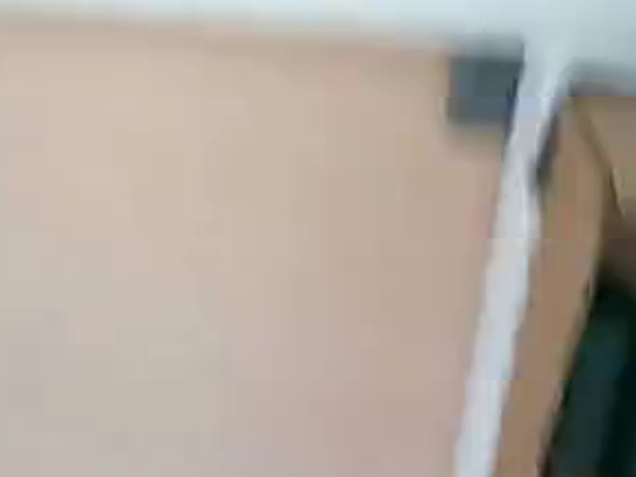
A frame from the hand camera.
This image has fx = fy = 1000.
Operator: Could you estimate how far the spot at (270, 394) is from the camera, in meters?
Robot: 0.369 m
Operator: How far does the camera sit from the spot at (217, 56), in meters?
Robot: 0.347 m
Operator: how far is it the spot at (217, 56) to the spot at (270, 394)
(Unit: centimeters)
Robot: 12.3 cm
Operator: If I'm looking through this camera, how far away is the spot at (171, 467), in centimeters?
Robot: 36.5 cm
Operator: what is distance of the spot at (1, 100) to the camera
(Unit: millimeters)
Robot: 344 mm
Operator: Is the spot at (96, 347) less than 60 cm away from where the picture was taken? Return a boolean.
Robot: true
